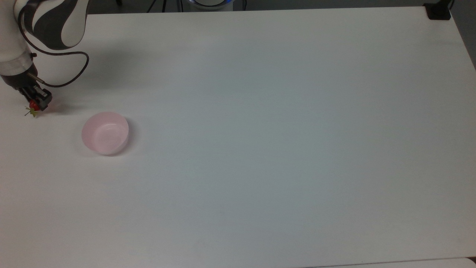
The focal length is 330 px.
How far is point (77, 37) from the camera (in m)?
0.694
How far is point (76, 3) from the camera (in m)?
0.663
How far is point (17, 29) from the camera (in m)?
0.670
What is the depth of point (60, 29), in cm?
65.4
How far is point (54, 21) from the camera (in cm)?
64.4
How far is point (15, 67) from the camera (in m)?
0.710
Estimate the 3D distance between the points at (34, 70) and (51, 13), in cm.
19.6
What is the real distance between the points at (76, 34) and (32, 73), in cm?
17.8
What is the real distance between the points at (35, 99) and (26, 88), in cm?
4.0
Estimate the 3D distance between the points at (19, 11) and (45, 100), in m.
0.235
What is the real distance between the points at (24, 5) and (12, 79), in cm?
18.5
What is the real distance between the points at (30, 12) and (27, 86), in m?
0.202
